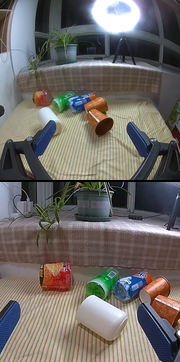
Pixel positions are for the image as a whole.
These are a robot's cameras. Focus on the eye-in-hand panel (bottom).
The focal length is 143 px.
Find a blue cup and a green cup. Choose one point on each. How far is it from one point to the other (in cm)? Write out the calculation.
Blue cup: at (132, 286), depth ≈ 37.7 cm
Green cup: at (101, 283), depth ≈ 38.3 cm
Difference across the image ≈ 9.1 cm
Depth difference = 38.3 − 37.7 = 0.6 cm
Total distance = √(difference across the image² + depth difference²) = √(9.1² + 0.6²) = 9.1 cm
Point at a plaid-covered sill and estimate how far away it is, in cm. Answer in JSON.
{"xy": [104, 245], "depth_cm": 44.4}
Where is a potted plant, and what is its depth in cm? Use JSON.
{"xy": [94, 205], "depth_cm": 48.7}
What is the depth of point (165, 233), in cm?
40.9
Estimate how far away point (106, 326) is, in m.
0.261
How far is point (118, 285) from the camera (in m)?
0.395
